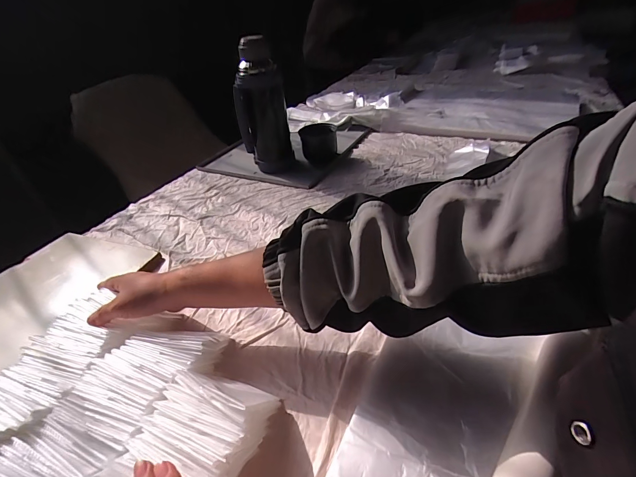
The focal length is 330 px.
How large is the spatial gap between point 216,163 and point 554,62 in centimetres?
120.8

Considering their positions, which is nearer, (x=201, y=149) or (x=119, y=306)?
(x=119, y=306)

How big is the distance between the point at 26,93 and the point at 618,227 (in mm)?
1647

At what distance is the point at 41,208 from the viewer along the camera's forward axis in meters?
1.378

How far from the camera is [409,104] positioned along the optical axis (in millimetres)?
980

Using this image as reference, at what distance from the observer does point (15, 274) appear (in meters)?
0.545

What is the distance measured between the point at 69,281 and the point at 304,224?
1.522 ft

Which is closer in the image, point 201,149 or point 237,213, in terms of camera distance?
point 237,213

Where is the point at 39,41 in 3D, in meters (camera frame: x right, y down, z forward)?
(-0.937, -0.662, 1.114)

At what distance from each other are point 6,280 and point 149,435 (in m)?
0.453

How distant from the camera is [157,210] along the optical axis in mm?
681

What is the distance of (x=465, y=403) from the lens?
31.8cm

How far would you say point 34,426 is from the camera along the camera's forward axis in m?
0.295

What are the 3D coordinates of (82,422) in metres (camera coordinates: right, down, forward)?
(-0.211, 0.164, 0.296)

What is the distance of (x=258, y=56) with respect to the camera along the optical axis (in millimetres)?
644

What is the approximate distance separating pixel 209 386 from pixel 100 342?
15.8 cm

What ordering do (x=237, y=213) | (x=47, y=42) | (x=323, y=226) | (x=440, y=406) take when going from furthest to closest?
1. (x=47, y=42)
2. (x=237, y=213)
3. (x=440, y=406)
4. (x=323, y=226)

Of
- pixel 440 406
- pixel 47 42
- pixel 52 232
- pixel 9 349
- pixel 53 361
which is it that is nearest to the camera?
pixel 440 406

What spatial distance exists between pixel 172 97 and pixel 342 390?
131.8cm

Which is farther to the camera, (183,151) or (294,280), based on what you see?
(183,151)

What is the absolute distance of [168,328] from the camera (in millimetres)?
422

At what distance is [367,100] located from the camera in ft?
3.521

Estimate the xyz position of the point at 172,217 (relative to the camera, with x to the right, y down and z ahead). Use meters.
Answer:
(-0.288, -0.041, 0.655)
